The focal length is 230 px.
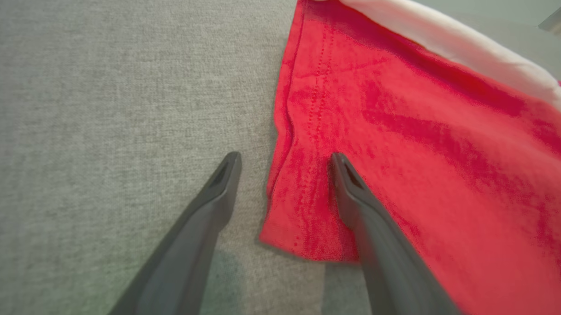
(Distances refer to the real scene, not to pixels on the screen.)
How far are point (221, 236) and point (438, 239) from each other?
0.294 ft

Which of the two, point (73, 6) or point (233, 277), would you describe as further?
point (73, 6)

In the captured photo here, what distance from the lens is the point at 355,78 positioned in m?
0.12

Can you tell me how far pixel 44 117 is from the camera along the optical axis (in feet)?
0.29

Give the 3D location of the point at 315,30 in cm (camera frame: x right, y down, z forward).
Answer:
(2.0, -7.2, 12.4)

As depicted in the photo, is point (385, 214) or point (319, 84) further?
point (319, 84)

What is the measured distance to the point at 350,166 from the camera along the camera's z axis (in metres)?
0.09

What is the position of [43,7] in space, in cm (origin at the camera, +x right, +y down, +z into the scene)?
(-13.8, -8.7, 11.7)

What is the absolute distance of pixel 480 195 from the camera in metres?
0.11

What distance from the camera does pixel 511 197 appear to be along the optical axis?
109mm

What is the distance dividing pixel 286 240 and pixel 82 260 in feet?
0.22

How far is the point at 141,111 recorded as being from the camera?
9.8 cm

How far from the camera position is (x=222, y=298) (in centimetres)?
7.5

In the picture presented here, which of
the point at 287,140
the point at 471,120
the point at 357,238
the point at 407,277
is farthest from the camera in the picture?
the point at 471,120

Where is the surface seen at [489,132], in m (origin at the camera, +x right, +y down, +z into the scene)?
(0.115, -0.014, 0.120)

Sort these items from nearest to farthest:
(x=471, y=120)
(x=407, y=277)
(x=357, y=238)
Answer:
(x=407, y=277) → (x=357, y=238) → (x=471, y=120)

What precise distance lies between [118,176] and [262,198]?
0.06 metres

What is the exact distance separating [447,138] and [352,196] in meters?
0.07

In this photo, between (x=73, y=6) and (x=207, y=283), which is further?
(x=73, y=6)

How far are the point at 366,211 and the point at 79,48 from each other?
15.2cm

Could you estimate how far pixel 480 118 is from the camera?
129 millimetres

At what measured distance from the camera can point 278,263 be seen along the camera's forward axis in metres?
0.08
